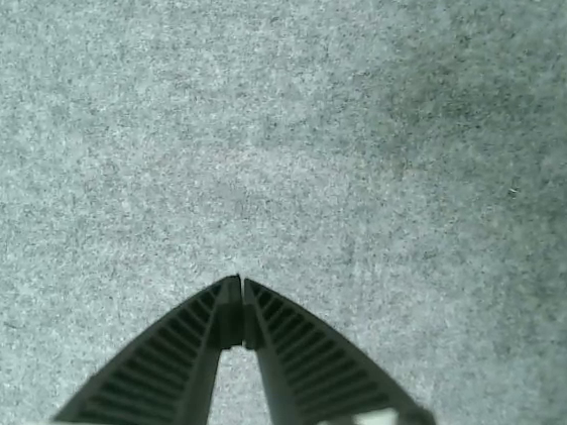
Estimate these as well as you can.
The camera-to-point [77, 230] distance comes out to 28.6cm.
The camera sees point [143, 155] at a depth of 27.6cm.
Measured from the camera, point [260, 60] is 26.3cm away.
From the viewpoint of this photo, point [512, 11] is 24.4cm away.
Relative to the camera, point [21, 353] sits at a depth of 29.8cm.
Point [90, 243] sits 28.6cm from the camera.
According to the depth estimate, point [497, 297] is 25.6cm from the camera.
